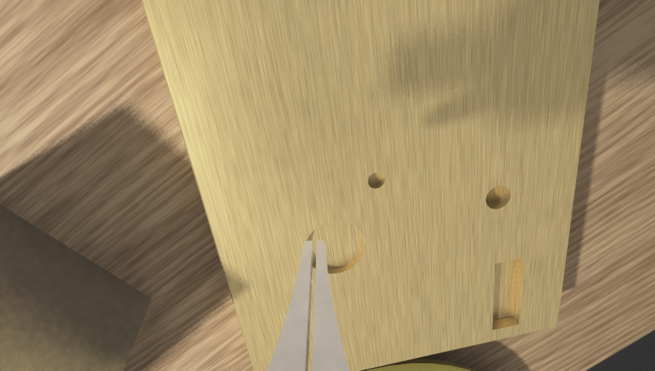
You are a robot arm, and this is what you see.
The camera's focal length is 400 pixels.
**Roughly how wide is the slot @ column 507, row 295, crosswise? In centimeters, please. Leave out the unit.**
1.2

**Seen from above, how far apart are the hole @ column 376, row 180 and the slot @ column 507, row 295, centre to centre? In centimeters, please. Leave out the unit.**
8.3

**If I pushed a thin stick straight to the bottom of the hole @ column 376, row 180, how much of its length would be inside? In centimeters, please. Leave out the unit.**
0.4

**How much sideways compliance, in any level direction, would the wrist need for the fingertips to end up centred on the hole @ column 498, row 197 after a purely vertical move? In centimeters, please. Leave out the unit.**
7.5

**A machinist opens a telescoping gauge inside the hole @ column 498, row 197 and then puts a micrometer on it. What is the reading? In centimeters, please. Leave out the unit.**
1.0

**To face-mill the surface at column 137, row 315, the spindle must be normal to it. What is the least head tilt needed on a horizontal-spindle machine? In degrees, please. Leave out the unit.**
0

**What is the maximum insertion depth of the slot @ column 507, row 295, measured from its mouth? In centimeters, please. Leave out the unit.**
0.5

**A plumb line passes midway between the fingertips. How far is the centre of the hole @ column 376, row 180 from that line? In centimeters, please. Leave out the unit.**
2.7

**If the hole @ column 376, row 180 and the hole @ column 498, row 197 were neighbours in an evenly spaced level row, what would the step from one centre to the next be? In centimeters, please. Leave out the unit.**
4.9

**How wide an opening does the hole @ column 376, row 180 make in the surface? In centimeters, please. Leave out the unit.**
0.6

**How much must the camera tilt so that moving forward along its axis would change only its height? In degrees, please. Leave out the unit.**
25

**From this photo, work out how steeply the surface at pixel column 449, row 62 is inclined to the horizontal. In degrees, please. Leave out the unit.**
0

